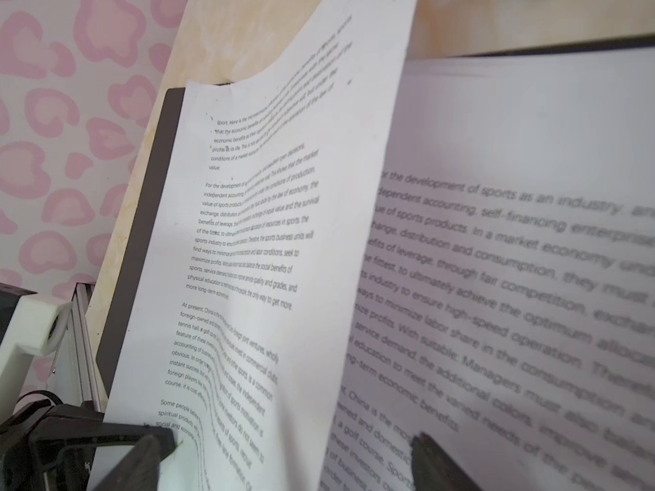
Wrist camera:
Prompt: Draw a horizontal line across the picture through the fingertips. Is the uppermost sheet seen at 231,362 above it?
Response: Yes

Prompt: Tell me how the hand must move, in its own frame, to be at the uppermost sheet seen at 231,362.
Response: Left by 2.5 centimetres, down by 3.4 centimetres and forward by 7.3 centimetres

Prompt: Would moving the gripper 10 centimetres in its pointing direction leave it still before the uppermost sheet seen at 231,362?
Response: No

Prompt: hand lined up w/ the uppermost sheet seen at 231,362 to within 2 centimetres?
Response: No

